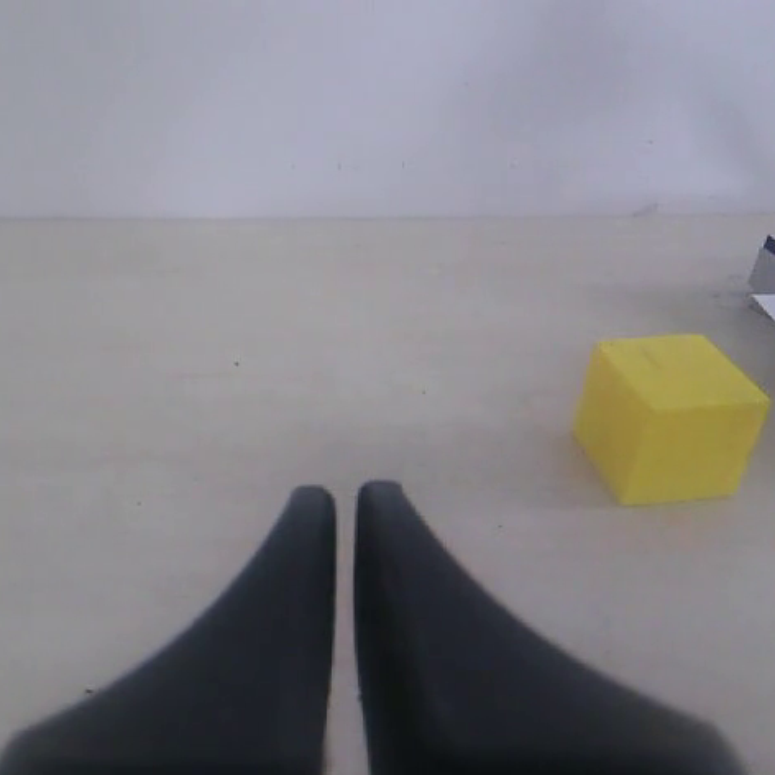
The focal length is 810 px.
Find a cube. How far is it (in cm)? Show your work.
Pixel: (669, 417)
Endpoints: (575, 419), (764, 419)
Size in pixels = 764 − 575 = 189 px
Real size ≈ 8.8 cm
Distance from the camera = focal length × real size / size in pixels = 810 × 8.8 / 189 = 37.7 cm
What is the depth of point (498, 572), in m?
0.35
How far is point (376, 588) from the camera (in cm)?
8.9
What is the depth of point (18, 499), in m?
0.38
